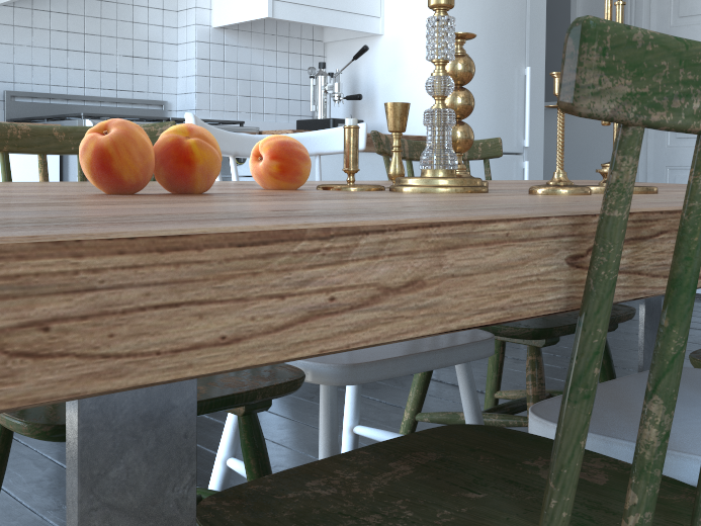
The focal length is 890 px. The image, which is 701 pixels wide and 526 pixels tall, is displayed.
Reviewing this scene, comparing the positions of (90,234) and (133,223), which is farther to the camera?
(133,223)

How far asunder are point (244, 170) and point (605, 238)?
9.20ft

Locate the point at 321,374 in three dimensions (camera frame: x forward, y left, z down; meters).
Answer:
(1.40, 0.05, 0.17)

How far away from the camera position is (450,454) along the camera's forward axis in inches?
37.9

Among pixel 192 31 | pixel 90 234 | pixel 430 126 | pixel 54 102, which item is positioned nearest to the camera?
pixel 90 234

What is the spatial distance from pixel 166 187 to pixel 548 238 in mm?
605

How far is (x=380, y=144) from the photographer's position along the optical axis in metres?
1.93

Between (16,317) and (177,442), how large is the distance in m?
0.25

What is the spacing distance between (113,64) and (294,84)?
2.80 ft

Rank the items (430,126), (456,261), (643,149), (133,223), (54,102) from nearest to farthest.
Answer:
1. (133,223)
2. (456,261)
3. (430,126)
4. (54,102)
5. (643,149)

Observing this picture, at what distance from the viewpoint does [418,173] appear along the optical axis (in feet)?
11.9

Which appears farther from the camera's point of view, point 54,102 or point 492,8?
point 492,8

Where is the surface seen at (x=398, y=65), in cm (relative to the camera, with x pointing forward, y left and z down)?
(381, -21, -86)

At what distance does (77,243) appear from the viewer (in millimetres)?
334

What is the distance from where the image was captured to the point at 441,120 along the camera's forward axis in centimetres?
124

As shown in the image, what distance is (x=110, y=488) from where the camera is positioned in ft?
1.72

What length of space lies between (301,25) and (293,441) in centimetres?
222

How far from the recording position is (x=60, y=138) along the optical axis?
1.47 meters

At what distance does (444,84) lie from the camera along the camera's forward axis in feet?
4.06

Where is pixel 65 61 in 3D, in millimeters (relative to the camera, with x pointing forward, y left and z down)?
(3408, 1116, -788)

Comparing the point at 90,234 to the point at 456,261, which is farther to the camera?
the point at 456,261

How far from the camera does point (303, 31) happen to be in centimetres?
404

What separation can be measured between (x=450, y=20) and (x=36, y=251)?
3.28 feet
